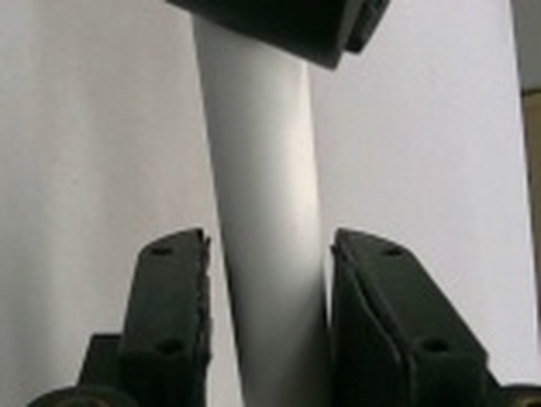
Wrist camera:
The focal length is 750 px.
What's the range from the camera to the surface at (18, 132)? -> Its depth is about 124mm.
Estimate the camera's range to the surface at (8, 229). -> That's 119mm.
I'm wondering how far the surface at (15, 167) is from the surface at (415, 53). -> Roughly 228mm in a straight line.
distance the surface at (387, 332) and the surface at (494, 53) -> Roughly 399mm.
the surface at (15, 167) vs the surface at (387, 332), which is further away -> The surface at (15, 167), it's more distant.
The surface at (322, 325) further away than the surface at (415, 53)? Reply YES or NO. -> NO.
